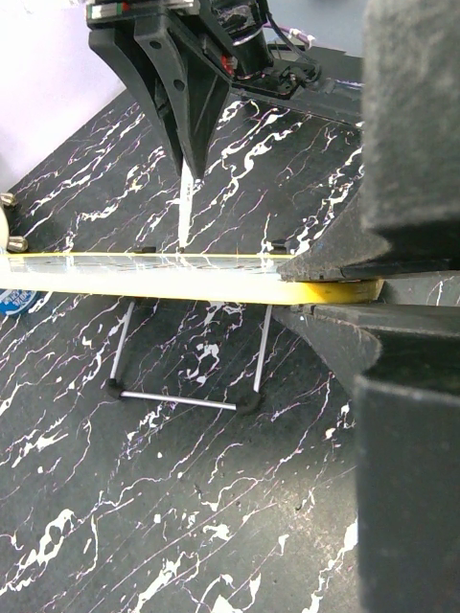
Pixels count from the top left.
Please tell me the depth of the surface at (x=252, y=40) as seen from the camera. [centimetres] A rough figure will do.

56 cm

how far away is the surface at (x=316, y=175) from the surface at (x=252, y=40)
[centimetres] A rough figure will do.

25 cm

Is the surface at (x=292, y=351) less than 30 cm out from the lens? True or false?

false

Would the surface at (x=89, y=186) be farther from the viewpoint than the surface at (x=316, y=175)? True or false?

true

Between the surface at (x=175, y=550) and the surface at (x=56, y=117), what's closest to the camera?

the surface at (x=175, y=550)

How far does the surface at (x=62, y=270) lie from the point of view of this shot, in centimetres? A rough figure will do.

16 cm

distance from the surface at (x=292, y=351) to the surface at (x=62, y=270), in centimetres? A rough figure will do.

25 cm

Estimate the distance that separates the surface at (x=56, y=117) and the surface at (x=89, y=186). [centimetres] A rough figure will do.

20 cm

